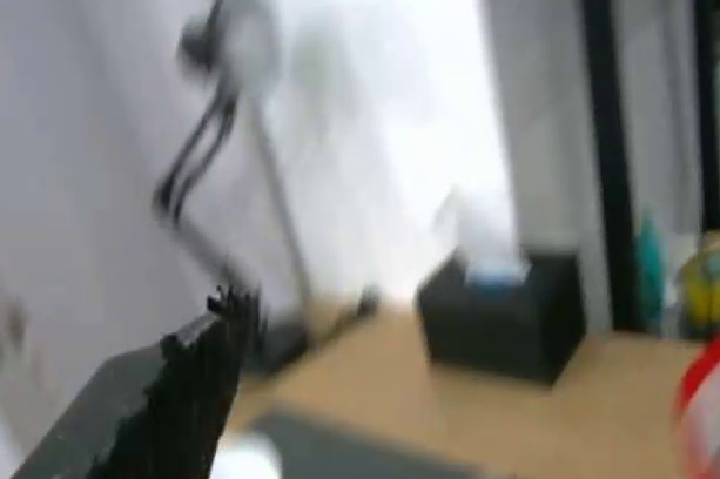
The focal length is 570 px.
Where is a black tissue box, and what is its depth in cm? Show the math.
Position in the image: (522, 332)
Opposite edges: (421, 318), (584, 318)
Size in the image = 584 - 421 = 163 px
Real size ≈ 22.8 cm
Depth = focal length * real size / size in the image = 570 * 22.8 / 163 = 79.7 cm
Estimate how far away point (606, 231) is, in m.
0.879
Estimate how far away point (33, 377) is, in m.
1.063
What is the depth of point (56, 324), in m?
1.099
